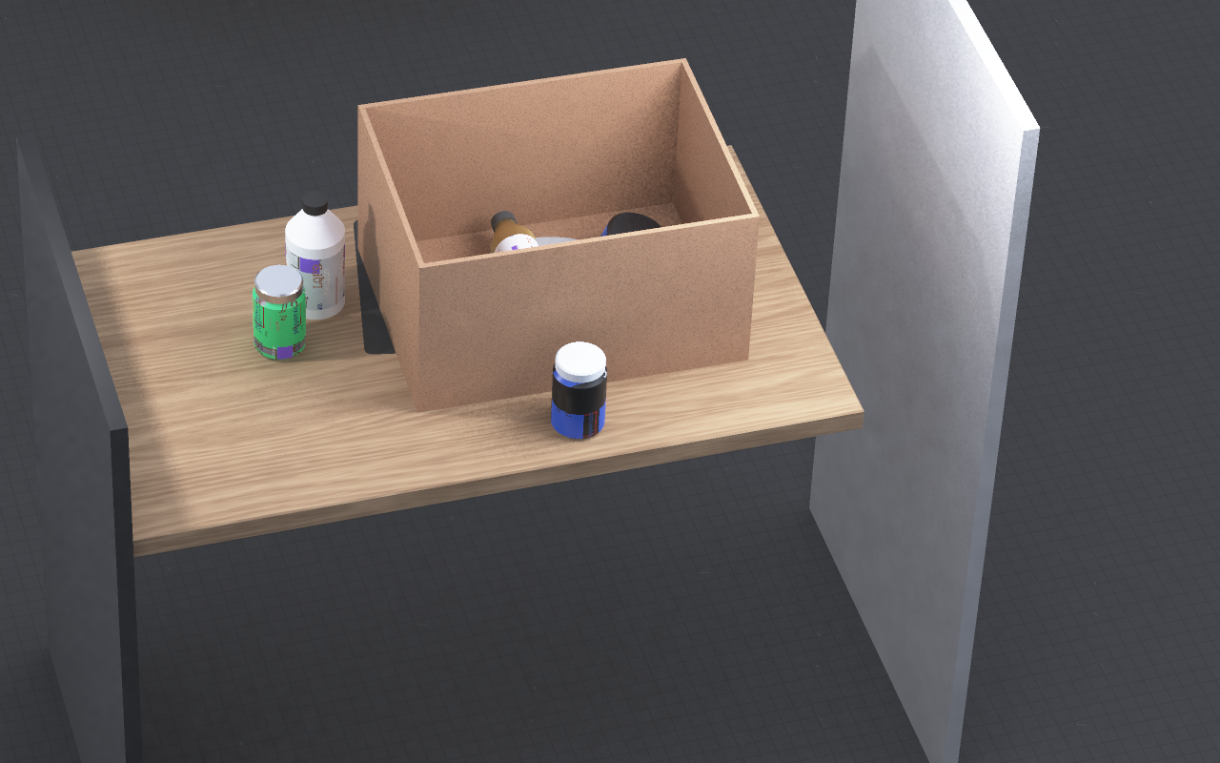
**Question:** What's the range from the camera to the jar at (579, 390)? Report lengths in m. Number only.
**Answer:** 5.21

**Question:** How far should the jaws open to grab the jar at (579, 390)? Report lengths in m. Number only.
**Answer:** 0.06

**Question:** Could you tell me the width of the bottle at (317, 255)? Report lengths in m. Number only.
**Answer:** 0.07

